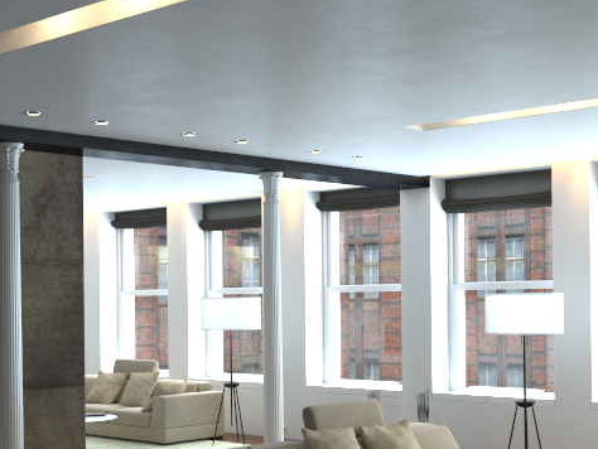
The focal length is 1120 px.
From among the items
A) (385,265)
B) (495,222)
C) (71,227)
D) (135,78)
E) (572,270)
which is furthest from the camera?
(385,265)

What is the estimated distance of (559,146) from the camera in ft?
32.8

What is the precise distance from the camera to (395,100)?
7520 millimetres

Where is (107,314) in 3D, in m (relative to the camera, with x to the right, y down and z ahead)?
(-2.76, 1.30, 15.99)

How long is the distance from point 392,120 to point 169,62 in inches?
102

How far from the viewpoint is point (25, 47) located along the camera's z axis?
574 cm

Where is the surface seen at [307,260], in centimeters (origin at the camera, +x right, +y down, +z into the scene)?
(9, 43, 1341)

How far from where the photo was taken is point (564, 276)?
11.2 m

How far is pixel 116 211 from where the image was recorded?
15942mm

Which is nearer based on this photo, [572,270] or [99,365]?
[572,270]

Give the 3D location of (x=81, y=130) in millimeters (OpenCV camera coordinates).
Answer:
(-1661, -717, 8505)

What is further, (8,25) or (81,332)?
(81,332)

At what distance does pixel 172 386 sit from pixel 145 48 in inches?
304

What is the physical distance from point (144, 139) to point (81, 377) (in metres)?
2.03

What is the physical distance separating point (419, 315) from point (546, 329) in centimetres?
235

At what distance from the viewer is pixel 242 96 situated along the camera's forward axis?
23.8 ft

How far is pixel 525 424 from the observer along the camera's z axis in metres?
10.4

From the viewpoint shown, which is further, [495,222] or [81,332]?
[495,222]

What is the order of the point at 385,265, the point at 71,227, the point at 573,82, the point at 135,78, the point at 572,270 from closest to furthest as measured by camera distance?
the point at 135,78 → the point at 573,82 → the point at 71,227 → the point at 572,270 → the point at 385,265

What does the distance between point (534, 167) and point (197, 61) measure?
19.8 ft

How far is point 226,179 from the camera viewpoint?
12.1 meters

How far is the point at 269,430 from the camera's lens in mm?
10404

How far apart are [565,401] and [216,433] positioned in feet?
14.2
